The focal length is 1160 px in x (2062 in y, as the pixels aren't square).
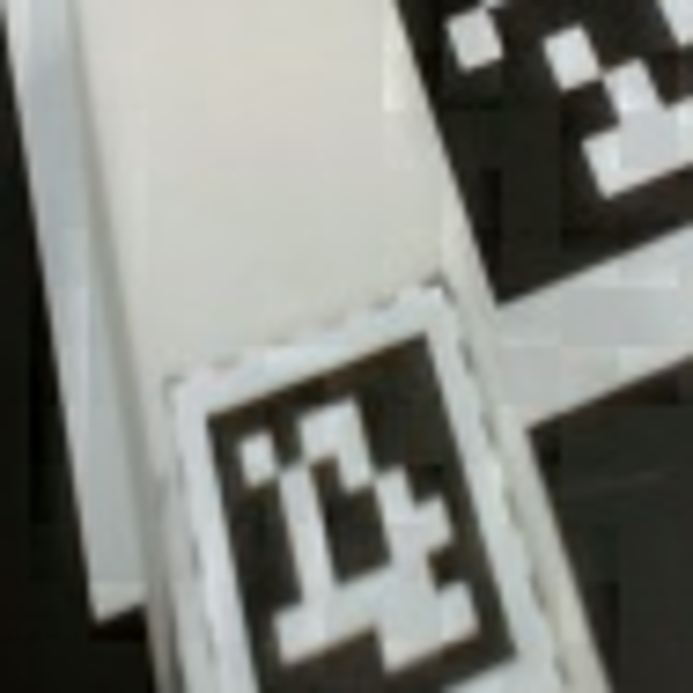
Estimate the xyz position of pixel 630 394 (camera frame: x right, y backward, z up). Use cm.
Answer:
(3.3, -13.7, -0.3)

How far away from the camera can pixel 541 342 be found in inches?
5.51

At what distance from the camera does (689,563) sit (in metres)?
0.128

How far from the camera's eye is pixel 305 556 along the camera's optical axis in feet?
0.295

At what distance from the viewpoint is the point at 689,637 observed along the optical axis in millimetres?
125

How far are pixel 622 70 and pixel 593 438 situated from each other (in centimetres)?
3.8

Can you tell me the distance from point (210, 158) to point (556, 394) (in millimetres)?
50

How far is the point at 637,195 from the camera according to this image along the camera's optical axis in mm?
151

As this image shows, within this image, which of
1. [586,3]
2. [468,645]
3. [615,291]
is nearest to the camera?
[468,645]

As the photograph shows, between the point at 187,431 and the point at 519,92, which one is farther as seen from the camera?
the point at 519,92

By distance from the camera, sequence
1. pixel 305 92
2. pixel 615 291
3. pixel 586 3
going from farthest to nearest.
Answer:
1. pixel 586 3
2. pixel 615 291
3. pixel 305 92

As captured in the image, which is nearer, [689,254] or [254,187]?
[254,187]

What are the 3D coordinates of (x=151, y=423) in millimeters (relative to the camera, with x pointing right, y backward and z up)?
(-16, -94, -4)

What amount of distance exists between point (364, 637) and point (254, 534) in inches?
0.40

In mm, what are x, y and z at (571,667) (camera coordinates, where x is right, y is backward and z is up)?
(17, -87, -13)

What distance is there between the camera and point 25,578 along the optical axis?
12.3cm

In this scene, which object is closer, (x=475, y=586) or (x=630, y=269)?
(x=475, y=586)

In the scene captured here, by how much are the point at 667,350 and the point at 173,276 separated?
0.067m

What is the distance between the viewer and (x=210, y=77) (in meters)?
0.111

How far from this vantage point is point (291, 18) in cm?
11.5

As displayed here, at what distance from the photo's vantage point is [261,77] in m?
0.111

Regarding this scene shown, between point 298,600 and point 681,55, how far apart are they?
0.310 ft
